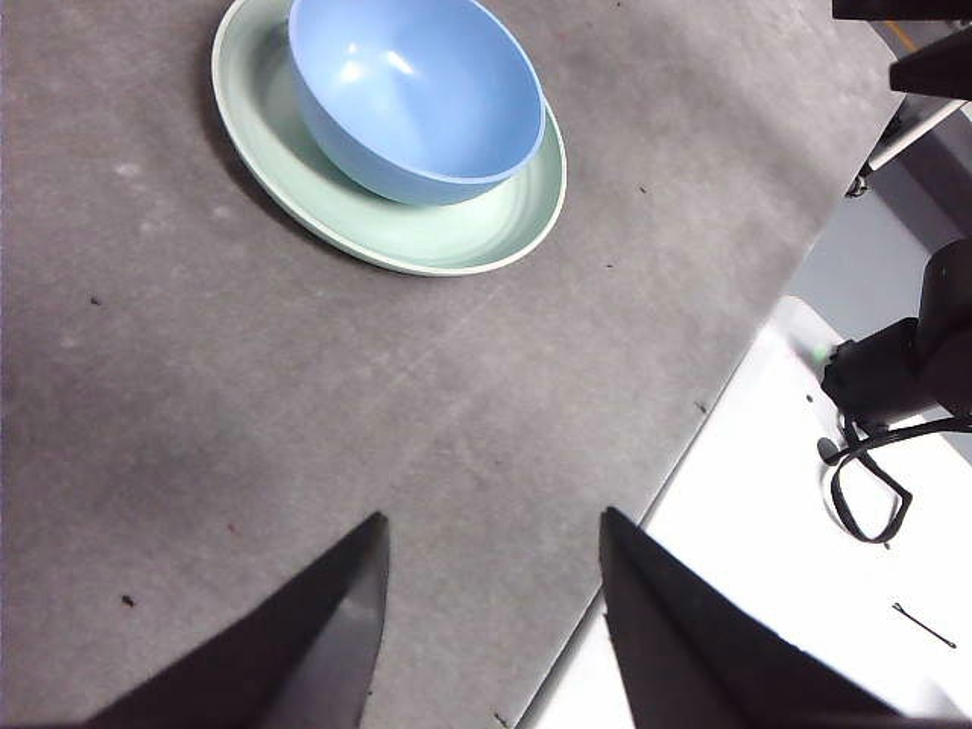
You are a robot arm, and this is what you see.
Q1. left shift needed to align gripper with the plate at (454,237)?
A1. yes

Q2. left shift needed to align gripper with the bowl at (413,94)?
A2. yes

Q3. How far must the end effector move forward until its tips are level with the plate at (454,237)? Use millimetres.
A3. Something like 282 mm.

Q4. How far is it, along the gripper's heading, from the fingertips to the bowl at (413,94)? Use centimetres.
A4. About 33.7 cm along the axis.

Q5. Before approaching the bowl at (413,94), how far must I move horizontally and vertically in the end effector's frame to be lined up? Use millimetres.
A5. Move the gripper 51 mm left and 78 mm up.

